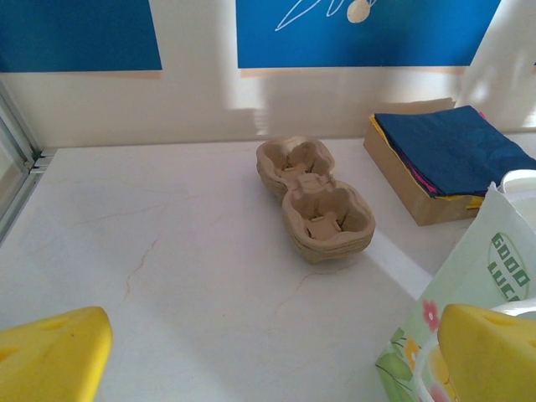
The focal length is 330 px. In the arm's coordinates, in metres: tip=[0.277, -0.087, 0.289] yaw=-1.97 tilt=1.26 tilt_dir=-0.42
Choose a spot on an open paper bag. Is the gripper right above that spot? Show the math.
Open paper bag: pixel (461, 278)
Going straight down, the gripper lands: below the picture
Offset right in the picture: about 0.115 m
Offset up in the picture: about 0.064 m
Picture right, in the arm's axes = (cos(yaw), sin(yaw)) = (cos(-1.97), sin(-1.97)) = (-0.389, -0.921)
Picture up, in the arm's axes = (-sin(yaw), cos(yaw)) = (0.921, -0.389)
Move = offset right * picture right + offset up * picture up = 0.115 * (-0.389, -0.921) + 0.064 * (0.921, -0.389) = (0.014, -0.131) m
Goal = tip + move = (0.277, -0.087) + (0.014, -0.131) = (0.291, -0.218) m
Length of the move = sqrt(0.014^2 + (-0.131)^2) = 0.132 m
Lined up (within 0.02 m)? 0.132 >= 0.02, so no
